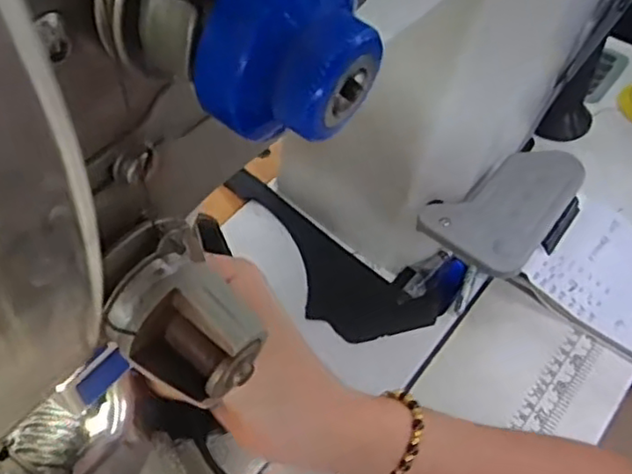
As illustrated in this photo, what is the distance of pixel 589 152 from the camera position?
1.994 feet

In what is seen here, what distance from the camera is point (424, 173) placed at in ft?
1.315

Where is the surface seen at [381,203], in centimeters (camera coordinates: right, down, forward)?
(4.4, -2.2, 44.4)

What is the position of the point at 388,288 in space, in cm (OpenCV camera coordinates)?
(5.5, 3.9, 48.9)

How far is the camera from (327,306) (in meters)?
0.473

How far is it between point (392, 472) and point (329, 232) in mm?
248

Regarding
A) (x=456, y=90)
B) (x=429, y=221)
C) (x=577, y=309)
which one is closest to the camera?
(x=456, y=90)

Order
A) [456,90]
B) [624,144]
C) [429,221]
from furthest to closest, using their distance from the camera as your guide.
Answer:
[624,144]
[429,221]
[456,90]

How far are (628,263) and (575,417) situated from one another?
0.139 m

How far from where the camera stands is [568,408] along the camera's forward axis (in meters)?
0.439

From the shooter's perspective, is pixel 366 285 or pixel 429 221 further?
pixel 366 285

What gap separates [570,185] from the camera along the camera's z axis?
0.427 m

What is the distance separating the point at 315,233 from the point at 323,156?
0.076m

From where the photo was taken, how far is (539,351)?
474 mm

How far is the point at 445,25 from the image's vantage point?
11.94 inches

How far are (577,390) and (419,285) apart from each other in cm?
13.1

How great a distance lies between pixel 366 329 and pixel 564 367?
0.475ft

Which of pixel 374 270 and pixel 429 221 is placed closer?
pixel 429 221

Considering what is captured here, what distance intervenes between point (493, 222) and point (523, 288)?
107 mm

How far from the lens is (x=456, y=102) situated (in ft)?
1.156

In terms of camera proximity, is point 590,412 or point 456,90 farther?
point 590,412

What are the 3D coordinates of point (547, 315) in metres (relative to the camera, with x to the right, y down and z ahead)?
(0.174, 0.059, 0.487)

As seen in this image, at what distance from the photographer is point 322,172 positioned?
1.518 feet
